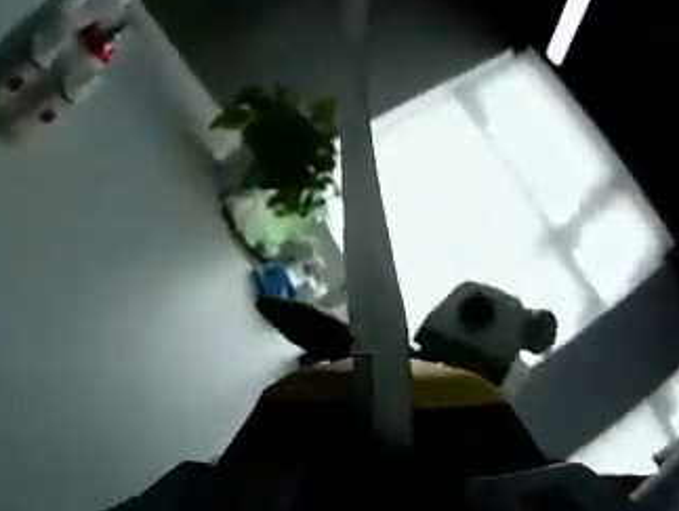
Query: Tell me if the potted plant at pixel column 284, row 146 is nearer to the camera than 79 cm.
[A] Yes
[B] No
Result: B
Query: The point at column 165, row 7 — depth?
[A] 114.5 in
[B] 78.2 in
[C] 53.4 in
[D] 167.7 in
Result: A
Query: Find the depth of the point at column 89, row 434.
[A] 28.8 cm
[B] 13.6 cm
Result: A
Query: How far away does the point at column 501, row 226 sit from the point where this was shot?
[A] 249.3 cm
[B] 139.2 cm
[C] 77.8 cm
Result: A
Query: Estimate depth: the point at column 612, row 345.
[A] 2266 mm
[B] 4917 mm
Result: A
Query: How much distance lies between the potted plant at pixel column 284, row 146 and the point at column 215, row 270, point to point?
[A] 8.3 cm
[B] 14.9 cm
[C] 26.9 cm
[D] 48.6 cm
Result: D
